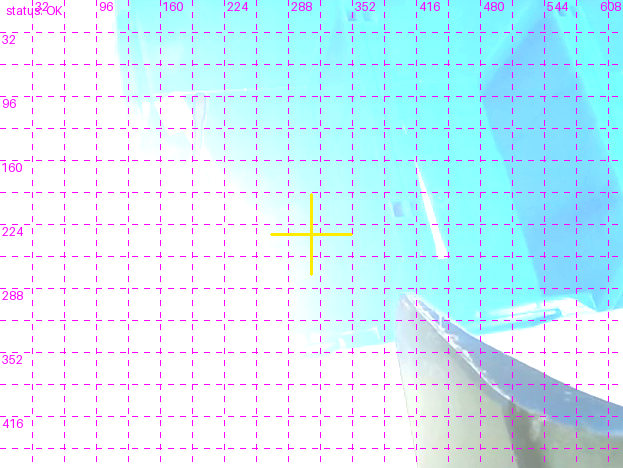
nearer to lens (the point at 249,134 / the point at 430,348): the point at 430,348
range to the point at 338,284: 396 millimetres
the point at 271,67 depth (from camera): 422 millimetres
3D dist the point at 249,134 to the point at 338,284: 136 millimetres
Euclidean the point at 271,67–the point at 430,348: 352 millimetres
